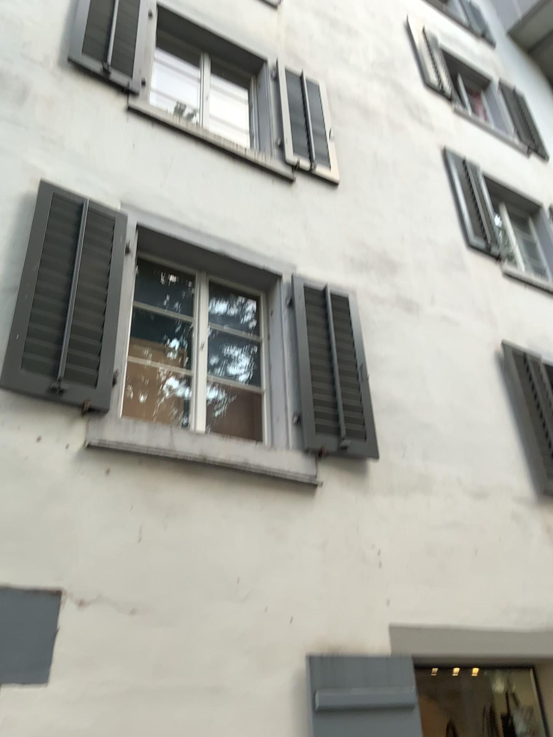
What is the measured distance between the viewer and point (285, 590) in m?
3.29

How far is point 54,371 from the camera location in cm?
313

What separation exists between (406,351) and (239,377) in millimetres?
1454

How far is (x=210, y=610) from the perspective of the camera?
120 inches

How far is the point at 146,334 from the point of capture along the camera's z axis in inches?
169

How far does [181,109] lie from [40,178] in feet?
5.00

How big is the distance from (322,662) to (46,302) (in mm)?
2345

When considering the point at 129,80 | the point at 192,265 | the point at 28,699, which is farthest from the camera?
the point at 129,80

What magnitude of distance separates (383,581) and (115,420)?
71.8 inches

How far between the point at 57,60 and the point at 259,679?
4.08 metres

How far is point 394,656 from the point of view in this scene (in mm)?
3385

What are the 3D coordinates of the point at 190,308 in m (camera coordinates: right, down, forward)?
(-0.65, -0.43, 4.56)

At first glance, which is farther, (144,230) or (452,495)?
(452,495)

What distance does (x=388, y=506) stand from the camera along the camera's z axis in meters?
3.97

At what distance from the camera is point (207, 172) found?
181 inches

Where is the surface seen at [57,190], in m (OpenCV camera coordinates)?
(-1.32, -1.06, 3.69)

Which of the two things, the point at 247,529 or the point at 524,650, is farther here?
the point at 524,650

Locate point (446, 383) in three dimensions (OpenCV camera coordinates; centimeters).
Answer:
(134, 13, 490)

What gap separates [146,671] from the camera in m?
2.76

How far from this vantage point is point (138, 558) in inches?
117

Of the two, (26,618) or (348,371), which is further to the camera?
(348,371)

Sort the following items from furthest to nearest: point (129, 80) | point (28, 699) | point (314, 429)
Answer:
point (129, 80), point (314, 429), point (28, 699)

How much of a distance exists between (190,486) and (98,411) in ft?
2.06
